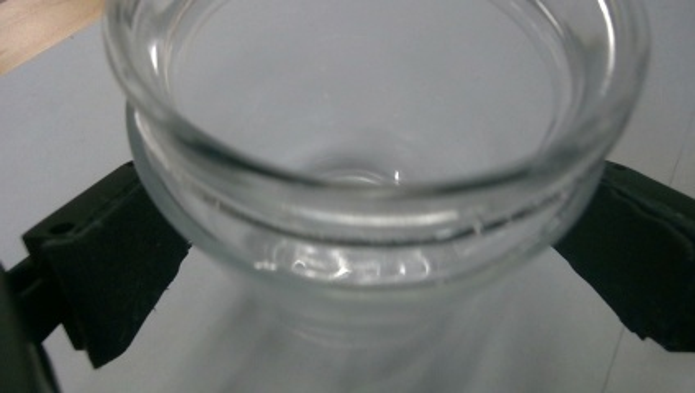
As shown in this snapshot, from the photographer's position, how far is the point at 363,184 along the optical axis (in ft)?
0.55

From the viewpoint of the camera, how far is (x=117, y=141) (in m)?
0.16

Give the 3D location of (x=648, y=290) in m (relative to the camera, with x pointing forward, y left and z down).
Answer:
(0.066, -0.056, 0.018)

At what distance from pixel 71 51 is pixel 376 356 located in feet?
0.70

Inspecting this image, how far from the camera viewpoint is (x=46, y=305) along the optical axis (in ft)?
0.19

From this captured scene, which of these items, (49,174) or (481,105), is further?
(481,105)

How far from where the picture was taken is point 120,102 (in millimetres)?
173

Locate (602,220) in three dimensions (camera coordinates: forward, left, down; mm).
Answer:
(70, -51, 5)

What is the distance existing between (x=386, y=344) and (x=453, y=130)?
11.1 cm

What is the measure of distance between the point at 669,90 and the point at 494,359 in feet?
0.60

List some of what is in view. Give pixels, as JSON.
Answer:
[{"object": "clear round glass jar", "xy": [369, 164]}]

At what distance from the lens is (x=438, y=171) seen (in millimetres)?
172

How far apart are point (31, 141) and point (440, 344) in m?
0.20

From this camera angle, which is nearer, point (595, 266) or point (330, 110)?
point (595, 266)

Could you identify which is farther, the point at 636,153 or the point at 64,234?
the point at 636,153

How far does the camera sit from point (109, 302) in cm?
6.4

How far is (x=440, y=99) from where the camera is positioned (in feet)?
0.62

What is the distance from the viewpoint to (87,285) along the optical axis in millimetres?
60
